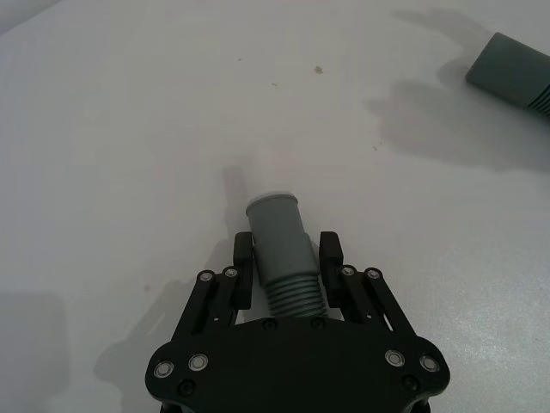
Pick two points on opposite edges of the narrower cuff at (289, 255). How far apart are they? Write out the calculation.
Real span ~ 2.6 cm
Edges: (257, 262), (313, 251)
Span in pixels = sqrt((313 - 257)**2 + (262 - 251)**2) = 57 px
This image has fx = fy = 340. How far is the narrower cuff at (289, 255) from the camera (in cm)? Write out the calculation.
Depth = focal length * real span / span in pixels = 340 * 2.6 / 57 = 15.5 cm
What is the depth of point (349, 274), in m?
0.144
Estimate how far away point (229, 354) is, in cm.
9.7
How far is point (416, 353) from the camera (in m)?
0.096
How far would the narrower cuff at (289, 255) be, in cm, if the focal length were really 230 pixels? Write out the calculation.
Depth = focal length * real span / span in pixels = 230 * 2.6 / 57 = 10.5 cm
